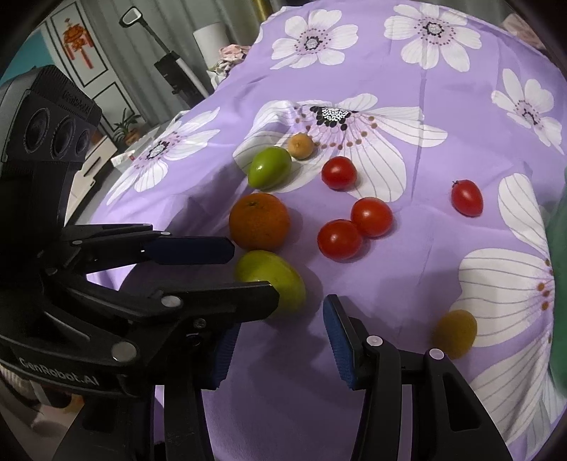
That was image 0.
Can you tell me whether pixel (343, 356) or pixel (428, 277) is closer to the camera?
Pixel (343, 356).
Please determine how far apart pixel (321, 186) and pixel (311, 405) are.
About 165 mm.
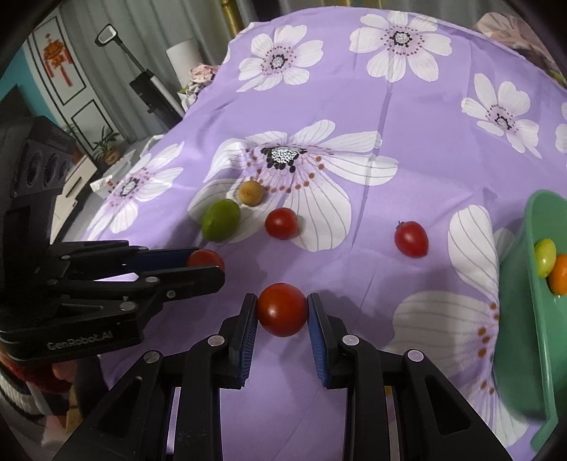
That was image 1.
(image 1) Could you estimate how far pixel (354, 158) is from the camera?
About 196 mm.
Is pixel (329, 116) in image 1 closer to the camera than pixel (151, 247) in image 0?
No.
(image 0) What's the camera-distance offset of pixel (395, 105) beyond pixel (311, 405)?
About 139 mm.
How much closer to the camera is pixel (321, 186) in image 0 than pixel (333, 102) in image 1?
150 mm.
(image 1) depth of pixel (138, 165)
About 375 mm.
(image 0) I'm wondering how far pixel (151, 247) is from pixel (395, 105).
About 330 mm.
